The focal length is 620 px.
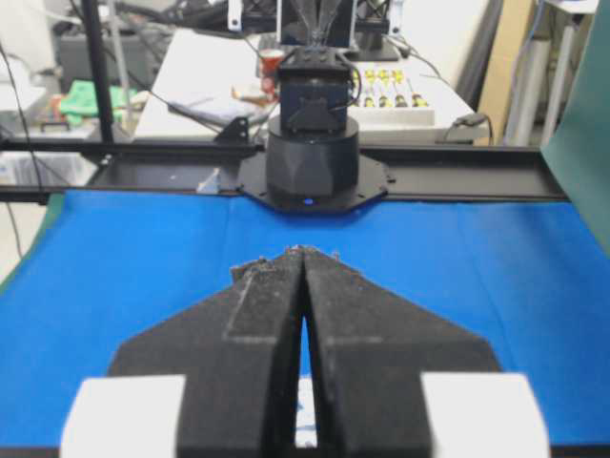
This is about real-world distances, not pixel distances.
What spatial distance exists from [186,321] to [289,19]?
25.19 inches

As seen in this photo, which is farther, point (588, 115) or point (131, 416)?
point (588, 115)

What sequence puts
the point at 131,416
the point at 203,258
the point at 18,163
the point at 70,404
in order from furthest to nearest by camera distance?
the point at 18,163
the point at 203,258
the point at 70,404
the point at 131,416

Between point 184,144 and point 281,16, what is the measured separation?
29.6 centimetres

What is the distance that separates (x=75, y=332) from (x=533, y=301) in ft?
1.446

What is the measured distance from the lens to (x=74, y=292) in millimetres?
620

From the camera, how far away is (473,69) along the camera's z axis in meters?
2.400

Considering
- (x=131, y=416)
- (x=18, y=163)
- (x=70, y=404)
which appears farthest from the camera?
(x=18, y=163)

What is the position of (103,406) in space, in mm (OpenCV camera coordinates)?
(-25, 21, 78)

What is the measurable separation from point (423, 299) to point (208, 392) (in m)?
0.558

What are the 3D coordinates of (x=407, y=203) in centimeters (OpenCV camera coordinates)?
(13.5, -4.4, 78.9)

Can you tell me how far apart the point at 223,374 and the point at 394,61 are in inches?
53.55

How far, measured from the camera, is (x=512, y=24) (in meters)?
2.485

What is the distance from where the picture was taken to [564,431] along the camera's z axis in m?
0.477

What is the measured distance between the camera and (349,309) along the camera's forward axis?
105 millimetres

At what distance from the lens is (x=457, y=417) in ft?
0.252

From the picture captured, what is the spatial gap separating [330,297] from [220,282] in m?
0.533

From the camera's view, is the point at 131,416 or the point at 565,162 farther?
the point at 565,162

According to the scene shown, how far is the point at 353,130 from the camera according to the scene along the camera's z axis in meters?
0.759

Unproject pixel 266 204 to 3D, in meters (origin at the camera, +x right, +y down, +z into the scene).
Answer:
(-0.043, -0.041, 0.762)

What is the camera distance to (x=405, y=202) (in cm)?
79.1

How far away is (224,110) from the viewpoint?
3.597 feet

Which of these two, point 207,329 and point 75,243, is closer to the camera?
point 207,329
